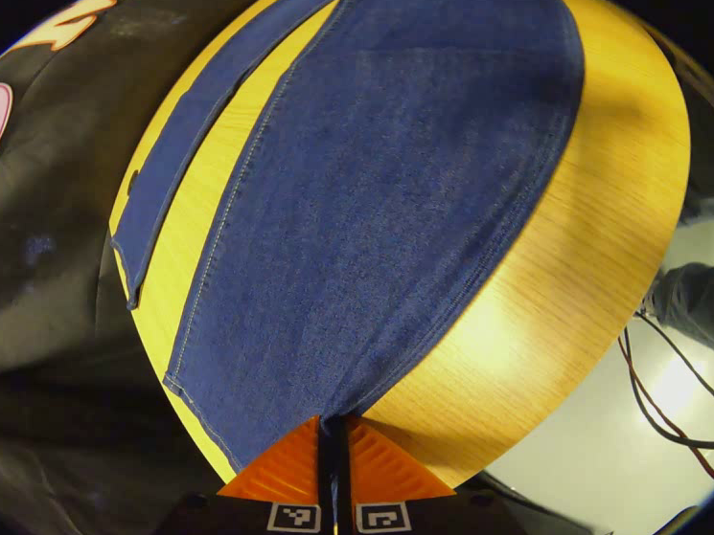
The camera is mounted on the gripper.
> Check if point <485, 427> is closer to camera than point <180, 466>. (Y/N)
Y
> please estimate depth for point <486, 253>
about 102mm
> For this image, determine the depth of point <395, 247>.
about 125mm
